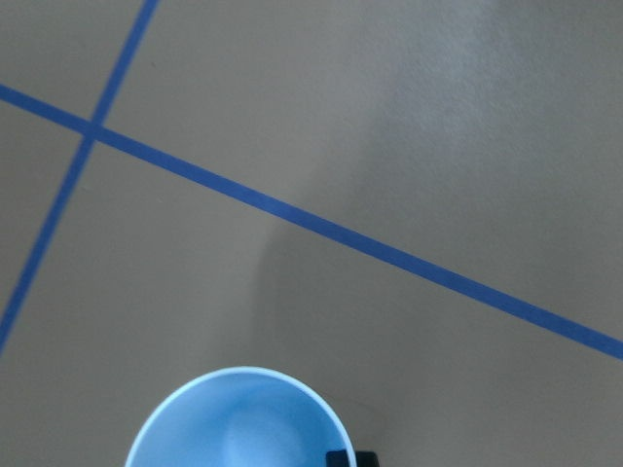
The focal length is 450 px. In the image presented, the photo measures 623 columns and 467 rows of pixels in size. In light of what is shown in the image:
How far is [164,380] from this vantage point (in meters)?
0.282

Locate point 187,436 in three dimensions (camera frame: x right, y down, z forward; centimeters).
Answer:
(-5.5, 9.1, 19.9)

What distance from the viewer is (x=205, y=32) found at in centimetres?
30.2

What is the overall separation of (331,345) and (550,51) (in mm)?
228

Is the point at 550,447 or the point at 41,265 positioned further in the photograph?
the point at 41,265

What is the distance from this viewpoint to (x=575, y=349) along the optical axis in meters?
0.260

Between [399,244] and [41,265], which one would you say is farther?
[41,265]

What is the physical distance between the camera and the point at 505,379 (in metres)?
0.262

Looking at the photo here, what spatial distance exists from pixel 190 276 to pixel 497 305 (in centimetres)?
19.0

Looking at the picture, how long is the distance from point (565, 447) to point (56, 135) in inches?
14.71

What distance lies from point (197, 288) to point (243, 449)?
0.103 meters

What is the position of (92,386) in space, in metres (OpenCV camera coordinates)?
(-0.140, 0.099, 0.286)

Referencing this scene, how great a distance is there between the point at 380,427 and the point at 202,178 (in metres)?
0.190

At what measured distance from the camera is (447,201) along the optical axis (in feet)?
0.904

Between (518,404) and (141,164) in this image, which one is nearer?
(518,404)

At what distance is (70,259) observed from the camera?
296 millimetres

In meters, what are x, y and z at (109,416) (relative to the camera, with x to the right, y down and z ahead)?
(-0.128, 0.117, 0.283)

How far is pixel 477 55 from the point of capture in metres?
0.282

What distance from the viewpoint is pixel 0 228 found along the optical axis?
0.303 metres

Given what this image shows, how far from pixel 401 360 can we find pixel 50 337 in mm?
226

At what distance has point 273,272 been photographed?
0.926 ft
